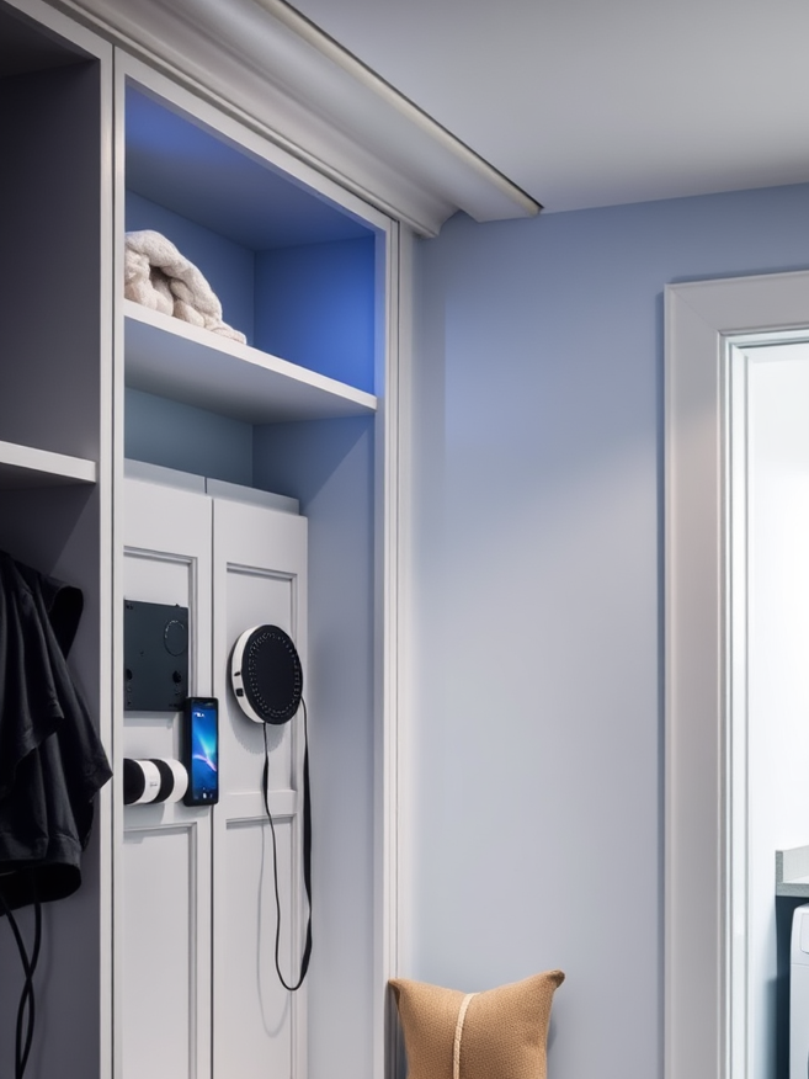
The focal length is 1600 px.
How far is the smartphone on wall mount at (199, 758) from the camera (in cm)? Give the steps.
Edges: (201, 696), (201, 806)
True span: about 20.1 cm
Apparent span = 806 - 696 = 110 px
Depth = focal length * true span / apparent span = 1600 * 20.1 / 110 = 292.4 cm
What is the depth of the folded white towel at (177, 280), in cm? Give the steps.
Edges: (123, 289), (246, 338)
True span: about 21.8 cm
Apparent span = sqrt((246 - 123)^2 + (338 - 289)^2) = 132 px
Depth = focal length * true span / apparent span = 1600 * 21.8 / 132 = 264.2 cm
